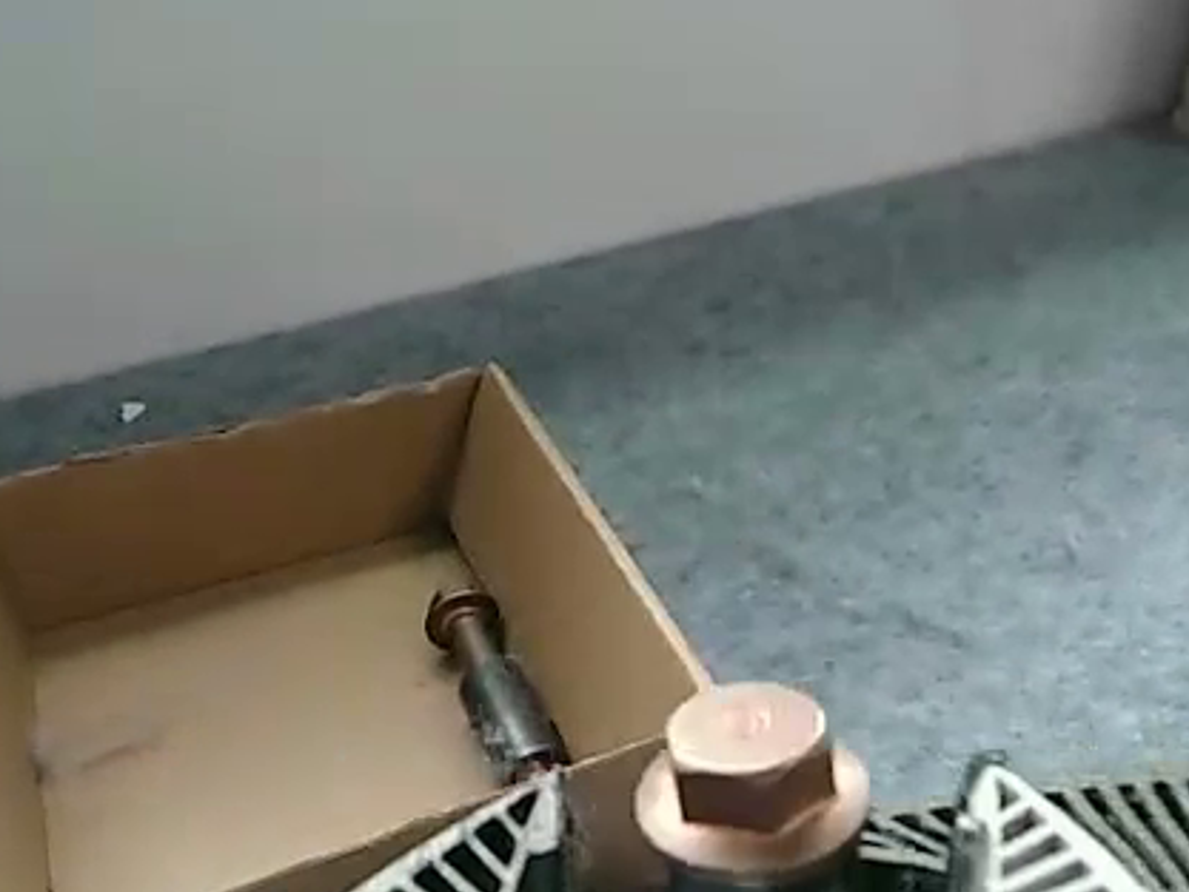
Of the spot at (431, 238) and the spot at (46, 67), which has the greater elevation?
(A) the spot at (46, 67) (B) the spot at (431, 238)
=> (A) the spot at (46, 67)
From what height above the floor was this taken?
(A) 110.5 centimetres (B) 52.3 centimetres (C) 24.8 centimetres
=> (C) 24.8 centimetres
